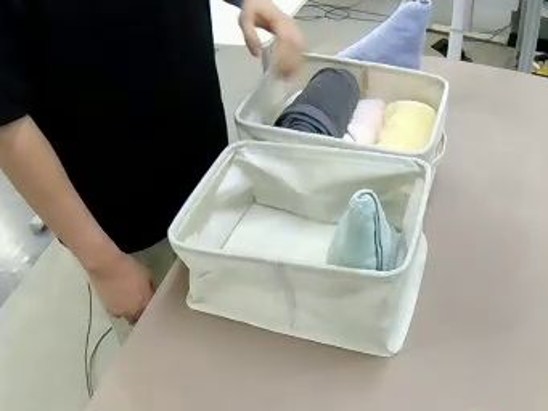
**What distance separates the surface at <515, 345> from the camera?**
Roughly 659mm

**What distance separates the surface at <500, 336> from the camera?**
Roughly 670mm

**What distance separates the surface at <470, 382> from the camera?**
Roughly 626mm

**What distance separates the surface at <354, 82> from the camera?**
Roughly 911mm

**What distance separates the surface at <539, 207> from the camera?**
Roughly 839mm

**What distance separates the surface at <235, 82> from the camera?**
Roughly 3046mm

